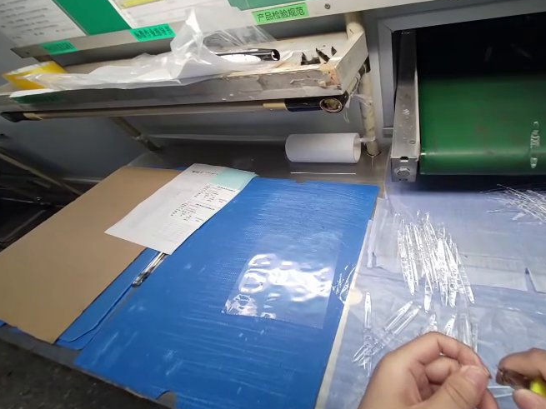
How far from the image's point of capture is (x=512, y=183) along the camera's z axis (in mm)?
392

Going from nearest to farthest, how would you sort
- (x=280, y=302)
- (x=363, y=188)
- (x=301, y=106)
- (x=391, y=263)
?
(x=301, y=106) < (x=391, y=263) < (x=280, y=302) < (x=363, y=188)

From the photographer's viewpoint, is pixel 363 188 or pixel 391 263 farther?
pixel 363 188

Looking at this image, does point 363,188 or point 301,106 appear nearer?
point 301,106

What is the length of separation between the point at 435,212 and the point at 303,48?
1.452ft

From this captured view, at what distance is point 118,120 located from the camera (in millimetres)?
893

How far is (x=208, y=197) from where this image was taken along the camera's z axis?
679mm

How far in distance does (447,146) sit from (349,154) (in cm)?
22.3

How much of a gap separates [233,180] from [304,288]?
39.7 centimetres

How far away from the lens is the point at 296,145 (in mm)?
600

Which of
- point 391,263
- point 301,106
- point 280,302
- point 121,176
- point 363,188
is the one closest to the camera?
point 301,106

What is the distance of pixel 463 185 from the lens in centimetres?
43.1

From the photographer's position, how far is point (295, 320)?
0.408 metres

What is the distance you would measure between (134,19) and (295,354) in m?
0.740

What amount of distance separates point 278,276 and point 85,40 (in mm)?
699

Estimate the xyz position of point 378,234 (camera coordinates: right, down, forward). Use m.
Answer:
(0.179, 0.069, 0.430)

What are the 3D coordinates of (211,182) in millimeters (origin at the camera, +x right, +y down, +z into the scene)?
(-148, -77, 721)

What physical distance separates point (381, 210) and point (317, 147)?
0.797 feet

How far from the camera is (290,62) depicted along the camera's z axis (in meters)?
0.395

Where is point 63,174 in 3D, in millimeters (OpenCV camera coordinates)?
(-1196, -255, 1881)

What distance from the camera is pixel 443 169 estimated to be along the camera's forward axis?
35.1cm

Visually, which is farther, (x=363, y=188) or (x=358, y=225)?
(x=363, y=188)

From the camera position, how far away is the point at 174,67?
0.334m
